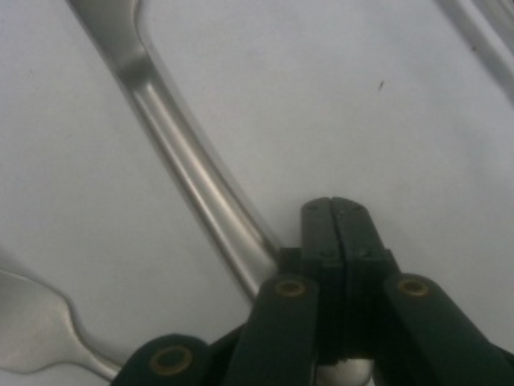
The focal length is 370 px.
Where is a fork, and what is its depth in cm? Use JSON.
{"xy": [9, 331], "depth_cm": 9.9}
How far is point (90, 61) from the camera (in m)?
0.115
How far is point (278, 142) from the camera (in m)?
0.116
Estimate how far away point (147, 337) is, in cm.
10.4
